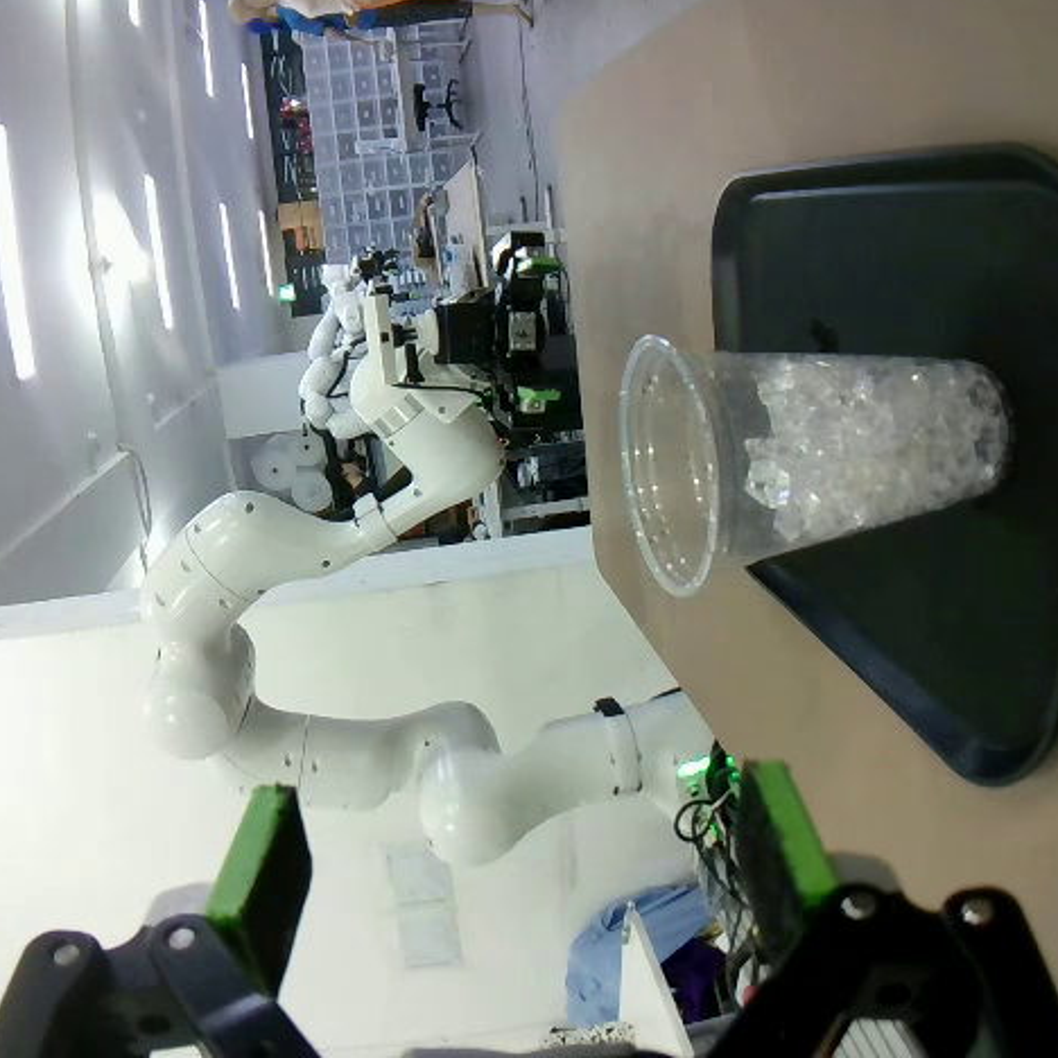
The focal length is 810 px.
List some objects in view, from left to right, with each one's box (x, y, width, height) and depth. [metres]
1. blue cloth: [565, 886, 149, 140]; 2.231 m
2. clear plastic cup: [619, 335, 392, 262]; 0.239 m

